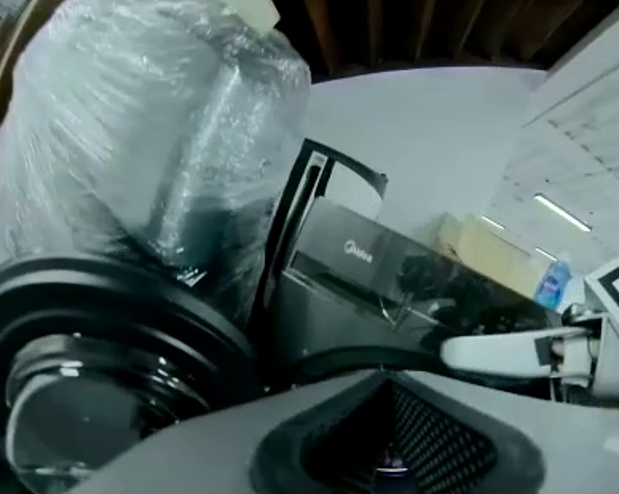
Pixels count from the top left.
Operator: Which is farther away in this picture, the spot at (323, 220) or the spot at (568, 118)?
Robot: In terms of distance to the camera, between the spot at (323, 220) and the spot at (568, 118) the larger belongs to the spot at (568, 118).
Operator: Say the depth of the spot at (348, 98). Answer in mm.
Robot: In camera coordinates, the spot at (348, 98) has a depth of 1348 millimetres.
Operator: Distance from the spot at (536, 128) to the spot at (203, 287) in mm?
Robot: Measured point to point, the spot at (203, 287) and the spot at (536, 128) are 2784 millimetres apart.
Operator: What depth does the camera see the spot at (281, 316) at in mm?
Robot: From the lens, the spot at (281, 316) is about 400 millimetres away.
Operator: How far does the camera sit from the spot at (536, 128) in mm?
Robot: Looking through the camera, the spot at (536, 128) is about 1473 millimetres away.
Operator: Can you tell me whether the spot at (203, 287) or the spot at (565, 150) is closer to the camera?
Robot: Comparing how far the spot at (203, 287) and the spot at (565, 150) are from the camera, the nearer is the spot at (203, 287).
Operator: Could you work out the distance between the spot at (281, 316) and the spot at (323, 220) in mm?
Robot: Between the spot at (281, 316) and the spot at (323, 220), the distance is 171 millimetres.
